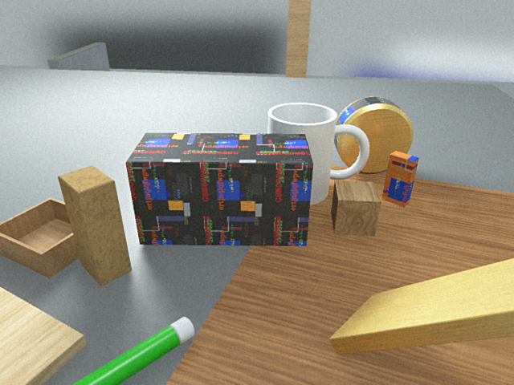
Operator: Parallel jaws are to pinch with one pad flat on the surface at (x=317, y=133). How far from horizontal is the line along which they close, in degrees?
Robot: 0
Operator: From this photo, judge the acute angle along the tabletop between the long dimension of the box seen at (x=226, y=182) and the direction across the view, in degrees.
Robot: 0
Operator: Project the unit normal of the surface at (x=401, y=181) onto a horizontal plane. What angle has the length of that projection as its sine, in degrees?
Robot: 90
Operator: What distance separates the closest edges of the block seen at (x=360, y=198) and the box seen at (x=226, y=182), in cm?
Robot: 2.7
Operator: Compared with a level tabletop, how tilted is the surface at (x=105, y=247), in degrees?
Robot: 90
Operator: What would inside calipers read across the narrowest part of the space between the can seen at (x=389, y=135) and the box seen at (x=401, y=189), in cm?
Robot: 4.6
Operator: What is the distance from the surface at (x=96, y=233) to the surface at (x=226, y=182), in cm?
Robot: 10.3
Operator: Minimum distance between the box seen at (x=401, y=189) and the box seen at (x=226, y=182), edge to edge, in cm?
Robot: 9.0
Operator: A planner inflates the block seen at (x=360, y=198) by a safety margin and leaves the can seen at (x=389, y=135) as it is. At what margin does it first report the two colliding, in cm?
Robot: 8.2
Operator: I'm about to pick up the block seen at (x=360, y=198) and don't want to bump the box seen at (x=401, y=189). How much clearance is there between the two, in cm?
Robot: 3.6
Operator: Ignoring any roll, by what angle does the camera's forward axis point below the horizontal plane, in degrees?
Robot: 30
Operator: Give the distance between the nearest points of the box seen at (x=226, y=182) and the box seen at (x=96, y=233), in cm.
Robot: 2.1
